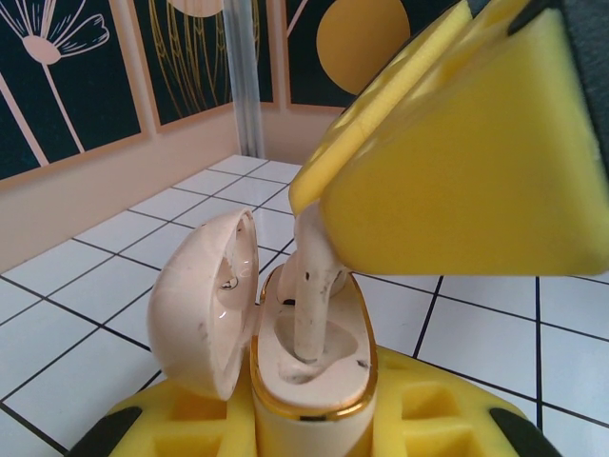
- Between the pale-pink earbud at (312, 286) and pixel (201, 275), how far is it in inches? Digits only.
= 0.7
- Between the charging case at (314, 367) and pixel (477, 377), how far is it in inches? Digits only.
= 12.2
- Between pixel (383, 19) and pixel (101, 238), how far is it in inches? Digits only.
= 22.9
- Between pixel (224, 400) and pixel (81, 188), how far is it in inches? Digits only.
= 22.8
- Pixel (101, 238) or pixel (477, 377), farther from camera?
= pixel (101, 238)
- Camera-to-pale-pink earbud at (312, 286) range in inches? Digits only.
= 2.5
